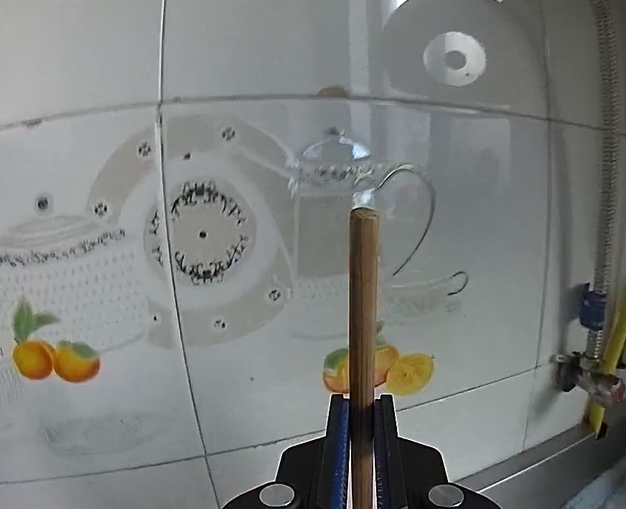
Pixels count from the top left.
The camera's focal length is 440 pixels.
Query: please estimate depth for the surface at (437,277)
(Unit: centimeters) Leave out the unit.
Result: 34.5
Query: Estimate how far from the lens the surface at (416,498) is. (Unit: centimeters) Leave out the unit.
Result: 7.4
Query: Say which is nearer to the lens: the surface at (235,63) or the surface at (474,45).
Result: surface at (235,63)
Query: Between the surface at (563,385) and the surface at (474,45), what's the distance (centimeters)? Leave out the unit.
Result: 36.2
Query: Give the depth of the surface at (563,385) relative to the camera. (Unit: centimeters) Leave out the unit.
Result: 41.4
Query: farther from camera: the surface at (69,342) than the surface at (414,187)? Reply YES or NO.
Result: NO
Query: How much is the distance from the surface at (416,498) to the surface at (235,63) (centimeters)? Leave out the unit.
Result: 27.1
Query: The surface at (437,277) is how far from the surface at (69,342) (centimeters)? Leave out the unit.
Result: 28.0
